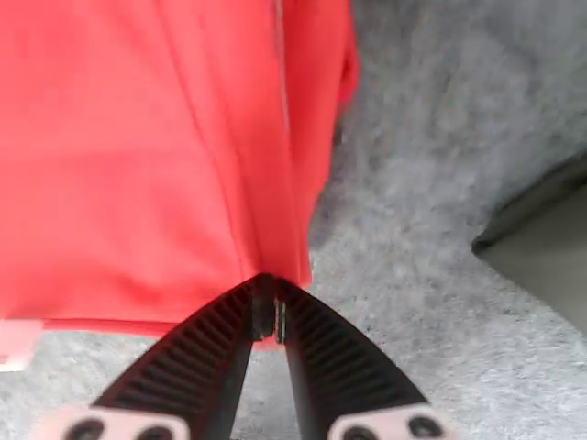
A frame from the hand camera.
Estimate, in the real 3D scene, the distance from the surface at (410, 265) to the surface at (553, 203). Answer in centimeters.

5.2

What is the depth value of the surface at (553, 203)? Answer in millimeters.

122

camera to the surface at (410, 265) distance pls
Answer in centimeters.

15.6

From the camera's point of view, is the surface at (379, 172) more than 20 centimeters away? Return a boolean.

False

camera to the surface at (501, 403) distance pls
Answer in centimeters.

21.6

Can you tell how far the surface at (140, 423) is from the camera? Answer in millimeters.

72

